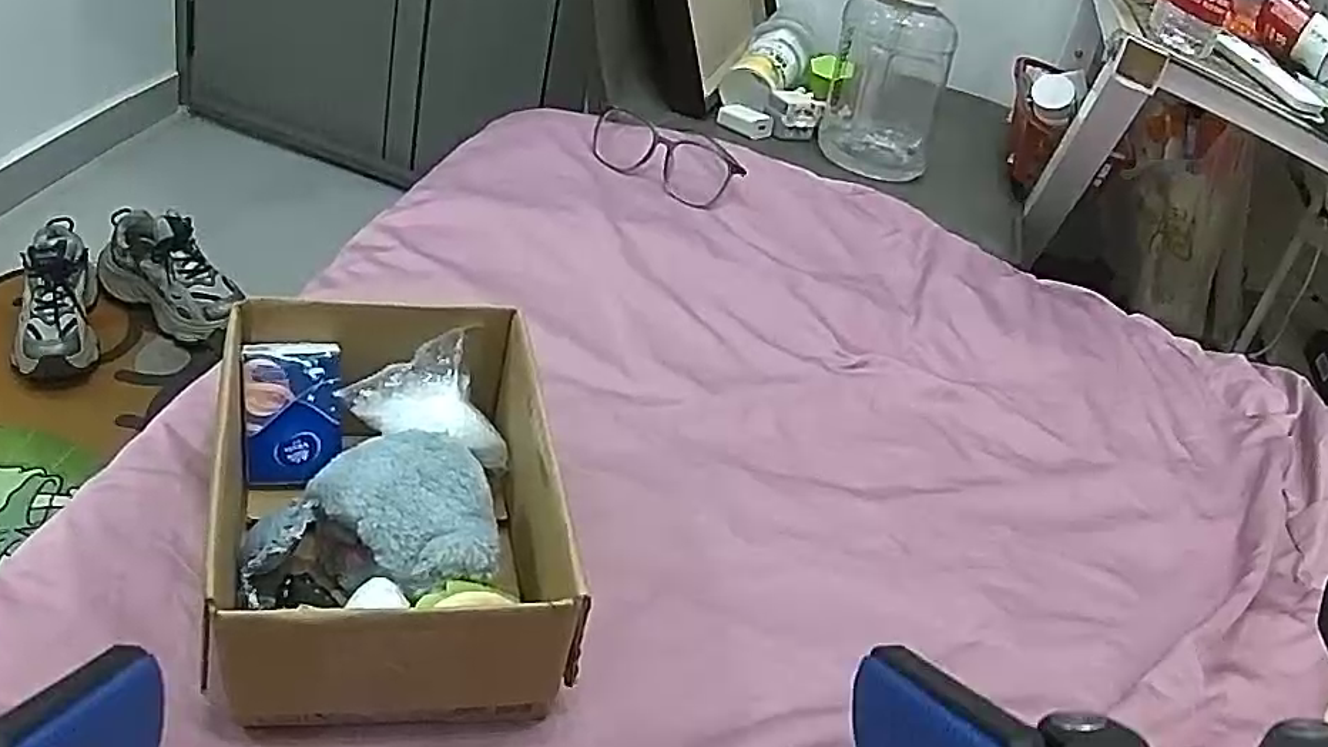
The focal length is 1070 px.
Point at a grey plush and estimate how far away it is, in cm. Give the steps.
Position in the image: (416, 496)
Edges: (361, 444), (488, 582)
Span in pixels = sqrt((488 - 361)**2 + (582 - 444)**2) = 188 px
Actual span ~ 8.8 cm
Distance from the camera = focal length * actual span / span in pixels = 1070 * 8.8 / 188 = 50.1 cm
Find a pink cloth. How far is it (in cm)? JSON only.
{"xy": [835, 432], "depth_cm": 65.3}
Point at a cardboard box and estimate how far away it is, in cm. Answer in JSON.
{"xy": [289, 663], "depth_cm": 42.0}
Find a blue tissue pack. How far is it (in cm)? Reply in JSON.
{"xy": [289, 399], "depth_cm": 53.9}
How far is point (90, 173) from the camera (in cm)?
165.3
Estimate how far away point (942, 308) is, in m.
0.763
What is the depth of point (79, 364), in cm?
124.4
